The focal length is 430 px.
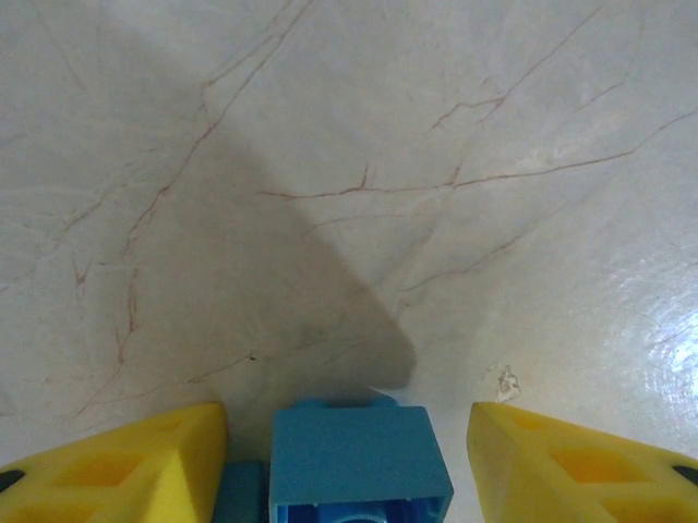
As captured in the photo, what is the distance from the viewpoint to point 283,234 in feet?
0.233

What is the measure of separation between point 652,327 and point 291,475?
0.081 meters

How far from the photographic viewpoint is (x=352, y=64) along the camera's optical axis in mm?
59

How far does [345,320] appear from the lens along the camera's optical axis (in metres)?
0.081

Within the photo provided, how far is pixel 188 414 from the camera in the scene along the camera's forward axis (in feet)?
0.269

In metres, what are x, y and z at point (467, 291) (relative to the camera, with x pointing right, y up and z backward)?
(0.024, -0.005, -0.081)

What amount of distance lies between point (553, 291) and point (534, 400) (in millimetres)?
32

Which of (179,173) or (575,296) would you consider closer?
(179,173)

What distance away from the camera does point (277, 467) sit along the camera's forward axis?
0.241 feet

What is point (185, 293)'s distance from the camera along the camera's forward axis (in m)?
0.075

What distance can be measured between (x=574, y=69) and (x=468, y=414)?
2.92 inches

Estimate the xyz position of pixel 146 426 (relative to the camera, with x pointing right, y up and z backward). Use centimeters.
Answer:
(-3.6, -3.0, -7.7)

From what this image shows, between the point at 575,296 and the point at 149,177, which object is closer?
the point at 149,177

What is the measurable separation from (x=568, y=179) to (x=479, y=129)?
1.9cm

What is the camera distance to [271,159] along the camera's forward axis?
2.53 inches

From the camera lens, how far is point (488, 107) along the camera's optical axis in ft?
0.209

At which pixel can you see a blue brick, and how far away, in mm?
(360, 462), 75 mm
